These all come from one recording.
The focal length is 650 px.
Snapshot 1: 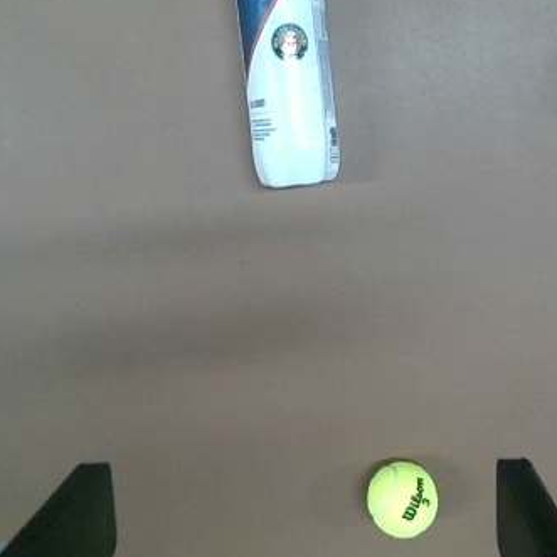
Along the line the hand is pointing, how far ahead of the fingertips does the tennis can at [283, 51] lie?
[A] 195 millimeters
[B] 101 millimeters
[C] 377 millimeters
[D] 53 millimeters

C

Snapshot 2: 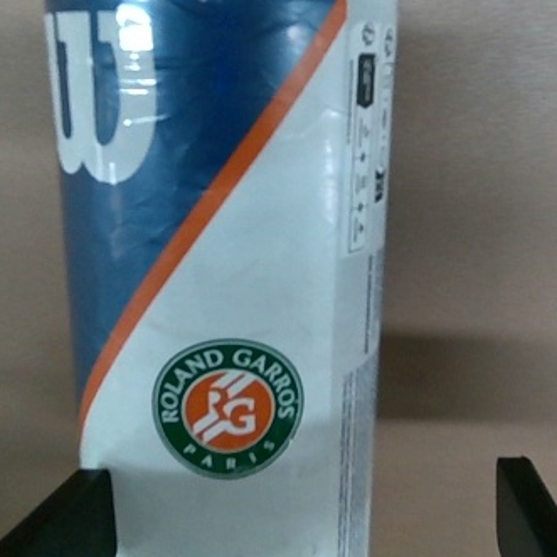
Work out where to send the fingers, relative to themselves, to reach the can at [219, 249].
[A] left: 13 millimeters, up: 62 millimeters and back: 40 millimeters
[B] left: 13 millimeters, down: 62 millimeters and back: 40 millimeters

A

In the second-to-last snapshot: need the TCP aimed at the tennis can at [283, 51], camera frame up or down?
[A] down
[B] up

B

